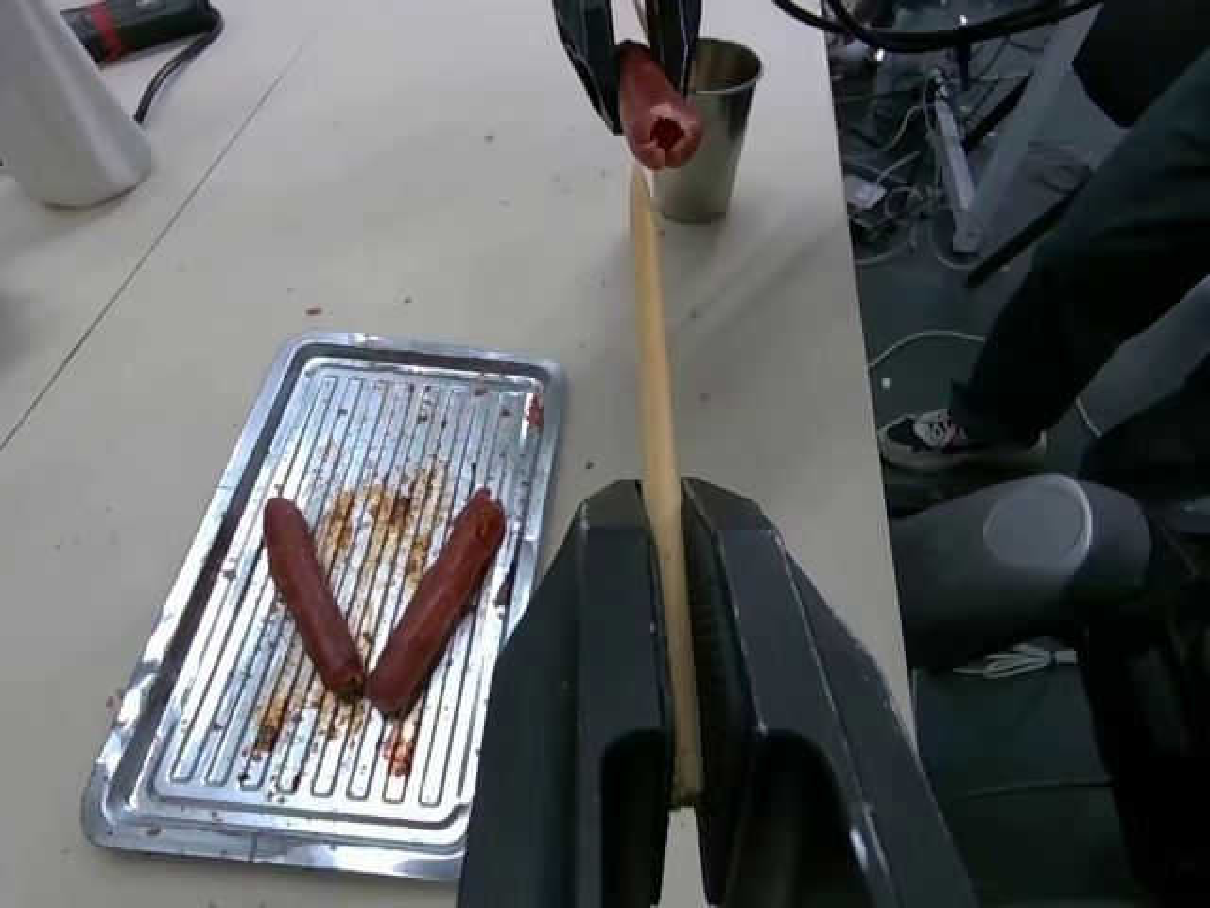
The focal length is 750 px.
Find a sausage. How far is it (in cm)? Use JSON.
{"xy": [418, 642], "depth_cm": 26.2}
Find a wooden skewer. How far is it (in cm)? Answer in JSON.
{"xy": [662, 481], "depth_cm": 9.3}
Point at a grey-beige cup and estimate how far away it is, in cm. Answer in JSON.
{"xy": [691, 193], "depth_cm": 41.9}
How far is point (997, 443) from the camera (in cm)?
119.4
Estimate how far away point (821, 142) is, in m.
0.48
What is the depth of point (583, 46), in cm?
20.8
